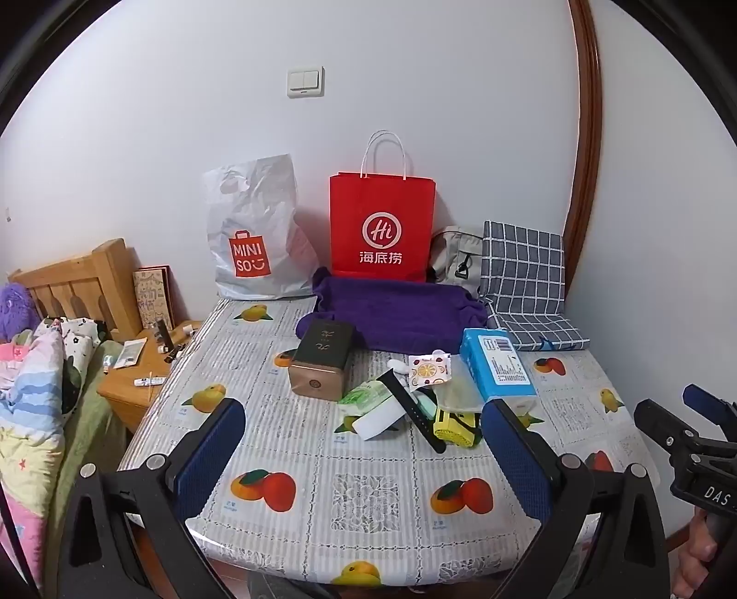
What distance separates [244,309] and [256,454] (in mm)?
361

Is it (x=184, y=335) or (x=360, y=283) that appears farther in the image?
(x=184, y=335)

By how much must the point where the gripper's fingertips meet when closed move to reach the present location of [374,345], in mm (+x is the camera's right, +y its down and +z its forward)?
(19, 10, 370)

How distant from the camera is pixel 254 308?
1.978 feet

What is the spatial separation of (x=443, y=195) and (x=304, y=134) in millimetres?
389

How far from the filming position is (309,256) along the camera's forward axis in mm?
621

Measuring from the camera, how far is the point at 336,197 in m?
0.56

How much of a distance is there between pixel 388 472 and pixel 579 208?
86.7cm

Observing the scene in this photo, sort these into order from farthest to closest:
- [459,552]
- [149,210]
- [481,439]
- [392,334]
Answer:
[149,210] > [392,334] > [481,439] > [459,552]

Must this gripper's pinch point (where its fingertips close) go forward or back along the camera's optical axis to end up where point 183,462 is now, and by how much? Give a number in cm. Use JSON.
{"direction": "back", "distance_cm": 6.9}

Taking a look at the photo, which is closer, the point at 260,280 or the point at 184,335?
the point at 260,280

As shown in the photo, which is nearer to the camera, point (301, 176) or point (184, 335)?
point (301, 176)

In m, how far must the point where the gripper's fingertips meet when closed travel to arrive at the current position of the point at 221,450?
0.07

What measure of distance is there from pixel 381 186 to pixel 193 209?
540 millimetres

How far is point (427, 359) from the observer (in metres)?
0.41

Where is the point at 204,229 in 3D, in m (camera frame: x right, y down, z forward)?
(-0.462, -0.264, 0.698)

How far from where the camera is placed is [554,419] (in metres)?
0.38

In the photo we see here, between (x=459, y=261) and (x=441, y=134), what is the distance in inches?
13.13

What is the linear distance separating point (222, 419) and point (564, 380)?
1.910 ft

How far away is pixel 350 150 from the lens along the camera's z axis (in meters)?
0.60

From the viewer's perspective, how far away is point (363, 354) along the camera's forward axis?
504 mm

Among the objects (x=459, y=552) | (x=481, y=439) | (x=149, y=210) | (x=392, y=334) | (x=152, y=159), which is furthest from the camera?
(x=149, y=210)

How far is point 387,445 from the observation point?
0.35 metres

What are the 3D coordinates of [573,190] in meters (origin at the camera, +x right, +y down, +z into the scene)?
(0.641, -0.398, 0.622)

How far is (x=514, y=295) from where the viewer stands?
0.60 metres

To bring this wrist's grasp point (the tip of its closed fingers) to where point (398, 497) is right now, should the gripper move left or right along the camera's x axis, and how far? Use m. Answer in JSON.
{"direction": "right", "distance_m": 0.041}

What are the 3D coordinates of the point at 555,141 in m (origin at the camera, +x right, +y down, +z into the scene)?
(0.552, -0.515, 0.553)
